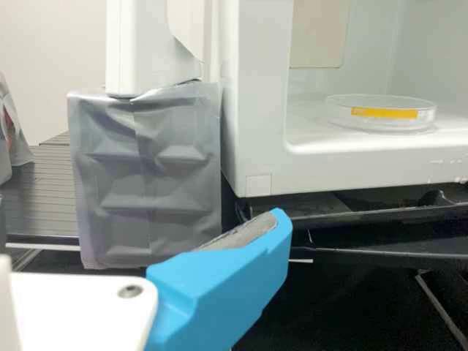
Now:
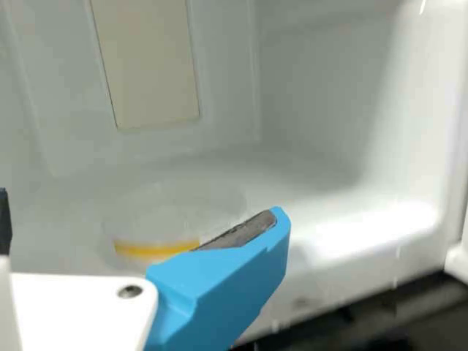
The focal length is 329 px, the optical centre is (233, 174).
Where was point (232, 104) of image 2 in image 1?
[371, 57]
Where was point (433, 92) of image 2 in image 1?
out of view
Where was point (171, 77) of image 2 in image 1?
[330, 27]
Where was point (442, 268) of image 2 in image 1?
out of view
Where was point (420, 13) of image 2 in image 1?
out of view
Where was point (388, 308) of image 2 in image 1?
out of view
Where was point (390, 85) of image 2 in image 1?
out of view
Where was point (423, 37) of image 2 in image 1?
out of view
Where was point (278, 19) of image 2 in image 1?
out of view
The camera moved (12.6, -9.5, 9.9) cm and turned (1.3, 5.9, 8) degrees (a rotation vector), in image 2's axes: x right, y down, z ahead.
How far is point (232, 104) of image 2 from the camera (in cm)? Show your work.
Same point in image 1: (371, 57)
Lens distortion: small
Without the rotation = (371, 57) rotated by (-1.3, -5.9, -8) degrees = (316, 54)
Disparity in x = 316 − 232 = 84 px
Pixels from centre = 316 − 233 = 83 px
Depth = (focal length × move right − pixels from centre × move ahead) ÷ disparity = (329 × 12.6 − 83 × 9.9) ÷ 84 = (4145.4 − 821.7) ÷ 84 = 3323.7 ÷ 84 = 39.6 cm
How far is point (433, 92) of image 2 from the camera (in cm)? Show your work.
Same point in image 1: out of view, so can't triangulate
Estimated depth ≈ 21.1 cm
